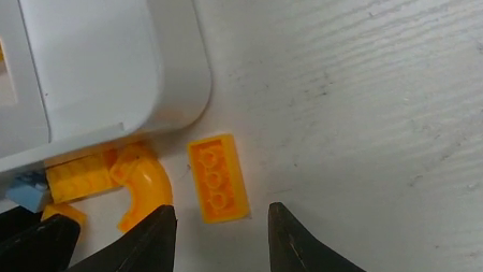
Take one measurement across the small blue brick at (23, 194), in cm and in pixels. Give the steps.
Real span ≈ 1.8 cm
Endpoints: (9, 199), (48, 187)
Apparent span = √((48 − 9)² + (199 − 187)²) = 41 px
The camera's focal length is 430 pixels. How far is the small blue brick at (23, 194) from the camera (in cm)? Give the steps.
Distance = focal length × real span / apparent span = 430 × 1.8 / 41 = 18.9 cm
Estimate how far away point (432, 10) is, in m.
0.139
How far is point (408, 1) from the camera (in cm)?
14.1
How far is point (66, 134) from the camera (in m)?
0.187
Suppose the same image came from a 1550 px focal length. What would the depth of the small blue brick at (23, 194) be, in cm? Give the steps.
Distance = focal length × real span / apparent span = 1550 × 1.8 / 41 = 68.0 cm
